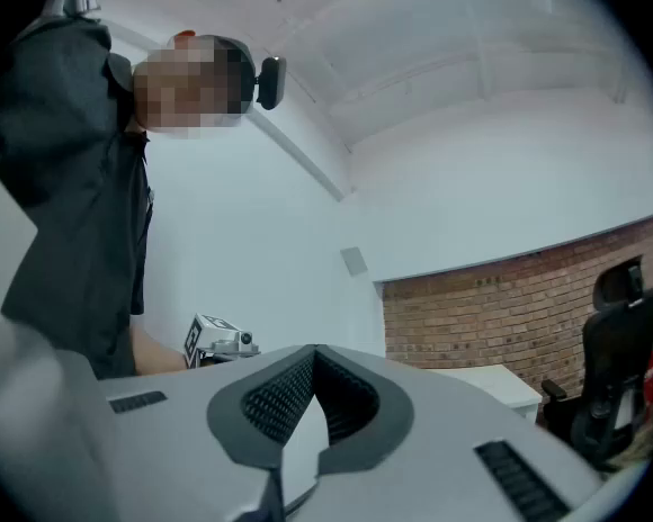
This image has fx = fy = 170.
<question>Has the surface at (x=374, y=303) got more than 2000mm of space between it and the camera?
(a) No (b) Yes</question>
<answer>a</answer>
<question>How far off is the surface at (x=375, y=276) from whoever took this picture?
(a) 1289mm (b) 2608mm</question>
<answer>a</answer>
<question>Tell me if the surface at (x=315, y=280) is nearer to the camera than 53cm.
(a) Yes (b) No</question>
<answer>b</answer>
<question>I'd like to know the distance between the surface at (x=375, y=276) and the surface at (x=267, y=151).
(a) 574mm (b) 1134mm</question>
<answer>b</answer>
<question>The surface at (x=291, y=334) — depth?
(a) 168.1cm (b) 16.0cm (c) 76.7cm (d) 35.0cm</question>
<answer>c</answer>
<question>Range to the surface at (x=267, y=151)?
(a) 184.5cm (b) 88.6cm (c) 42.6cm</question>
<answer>b</answer>
